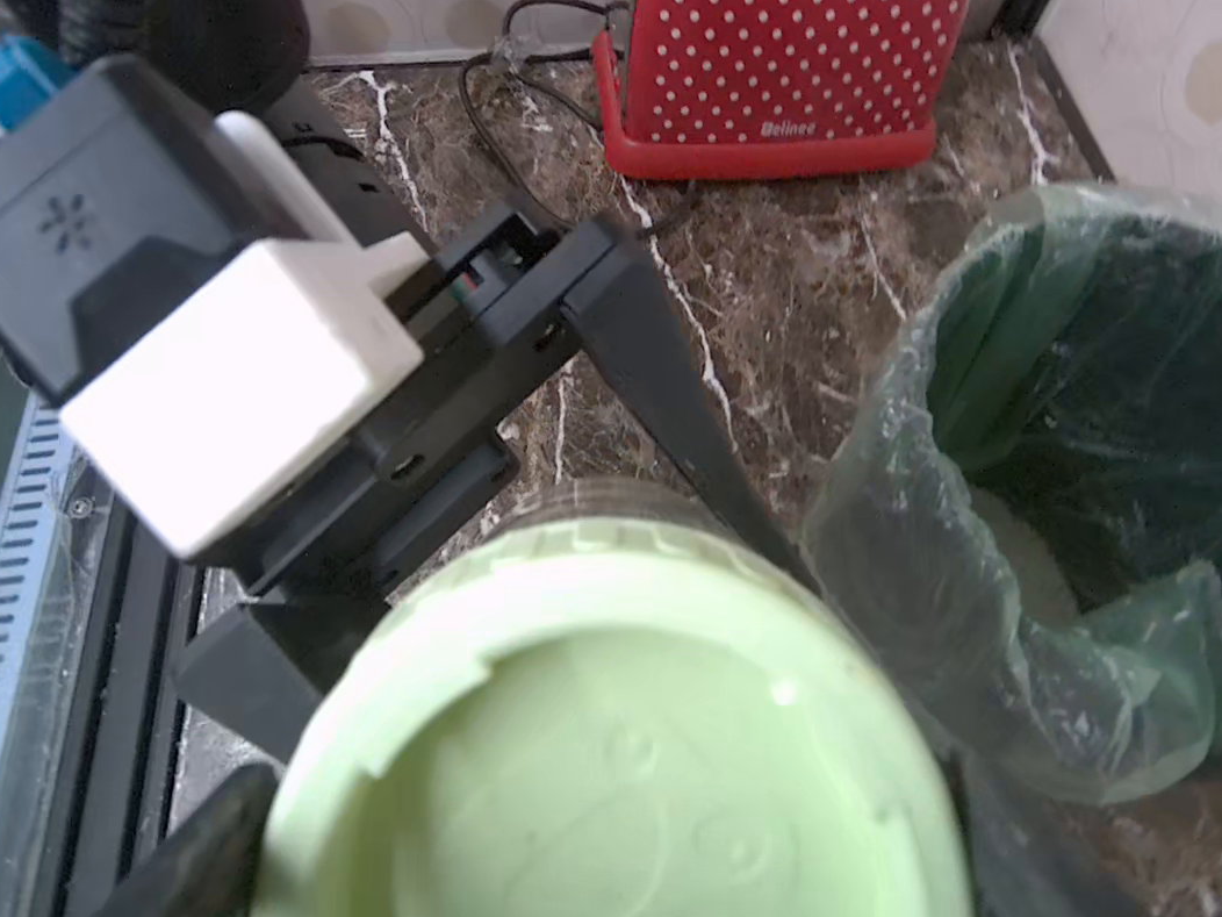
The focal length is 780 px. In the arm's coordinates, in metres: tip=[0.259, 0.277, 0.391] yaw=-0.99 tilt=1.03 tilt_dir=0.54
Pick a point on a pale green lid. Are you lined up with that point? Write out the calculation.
Pale green lid: at (611, 829)
Where the gripper would land if lowered straight down: (616, 801)
Gap right in the picture: about -0.001 m
Gap up in the picture: about -0.003 m
Picture right, in the arm's axes = (cos(yaw), sin(yaw)) = (cos(-0.99), sin(-0.99)) = (0.549, -0.836)
Picture up, in the arm's axes = (-sin(yaw), cos(yaw)) = (0.836, 0.549)
Move = gap right * picture right + gap up * picture up = -0.001 * (0.549, -0.836) + (-0.003) * (0.836, 0.549) = (-0.003, -0.001) m
Target = tip + move = (0.259, 0.277) + (-0.003, -0.001) = (0.256, 0.276) m
Distance to move = sqrt((-0.003)^2 + (-0.001)^2) = 0.003 m
Lined up (within 0.02 m)? 0.003 < 0.02, so yes
